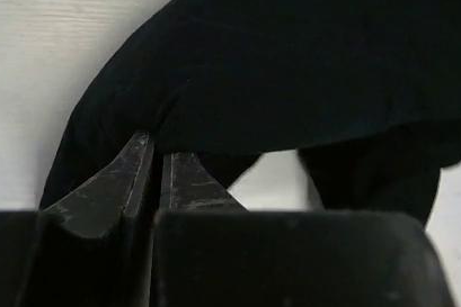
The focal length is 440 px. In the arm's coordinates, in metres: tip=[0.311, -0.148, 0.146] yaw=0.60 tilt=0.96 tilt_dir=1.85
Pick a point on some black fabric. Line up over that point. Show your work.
Black fabric: pixel (381, 29)
Going straight down, the gripper lands at: (85, 120)
Error right in the picture ≈ 0.178 m
Error up in the picture ≈ 0.056 m
Picture right, in the arm's axes = (cos(yaw), sin(yaw)) = (cos(0.60), sin(0.60)) = (0.825, 0.565)
Picture up, in the arm's axes = (-sin(yaw), cos(yaw)) = (-0.565, 0.825)
Move = error right × picture right + error up × picture up = 0.178 × (0.825, 0.565) + 0.056 × (-0.565, 0.825) = (0.115, 0.147) m
Goal = tip + move = (0.311, -0.148) + (0.115, 0.147) = (0.426, -0.001) m
Length of the move = √(0.115² + 0.147²) = 0.187 m
Lined up to begin with (within 0.02 m)? 0.187 ≥ 0.02, so no
